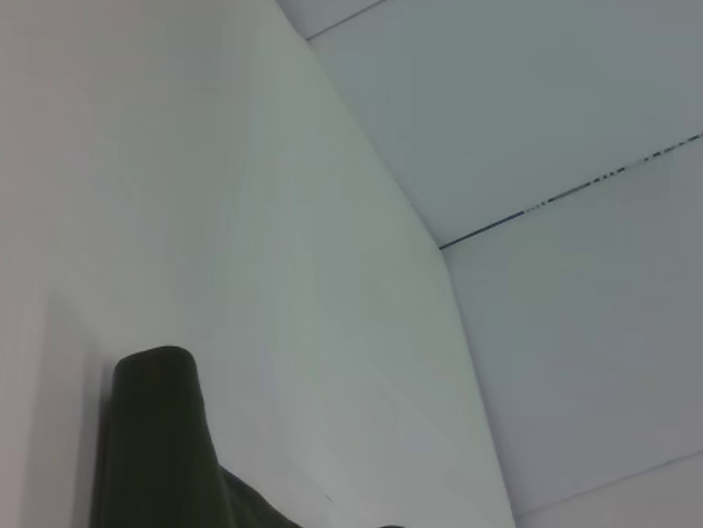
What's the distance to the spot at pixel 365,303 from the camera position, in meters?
0.789 m.
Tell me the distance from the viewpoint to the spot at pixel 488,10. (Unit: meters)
0.977 m.
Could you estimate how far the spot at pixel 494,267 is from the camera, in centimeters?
119.7 cm.
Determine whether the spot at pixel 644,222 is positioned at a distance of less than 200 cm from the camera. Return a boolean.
True
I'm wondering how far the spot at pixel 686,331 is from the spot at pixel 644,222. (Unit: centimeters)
15.4 cm.
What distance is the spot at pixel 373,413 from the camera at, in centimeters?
68.8 cm.
